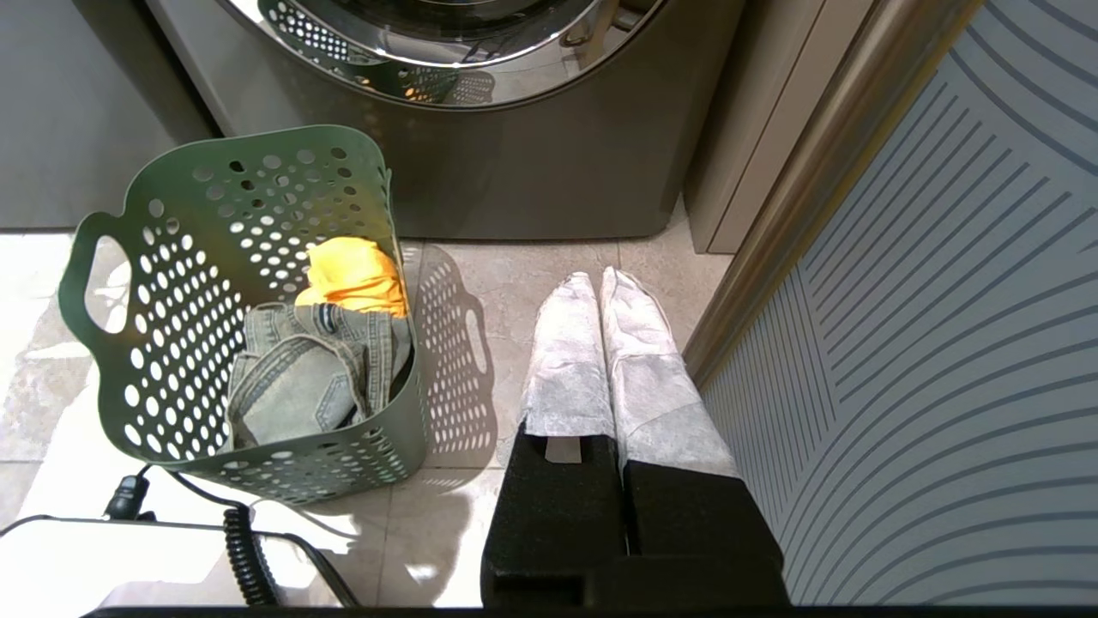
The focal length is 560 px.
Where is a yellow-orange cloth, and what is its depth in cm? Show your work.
Location: (356, 274)
Opposite edges: (308, 269), (401, 279)
Size in the image = sqrt((401 - 308)^2 + (279 - 269)^2) = 94 px
Actual size ≈ 12.9 cm
Depth = focal length * actual size / size in the image = 560 * 12.9 / 94 = 76.9 cm
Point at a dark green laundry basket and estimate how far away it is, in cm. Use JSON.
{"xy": [171, 257], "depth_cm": 63.1}
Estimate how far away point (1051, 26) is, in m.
0.214
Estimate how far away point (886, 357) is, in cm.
30.8
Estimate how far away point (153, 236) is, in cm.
60.2
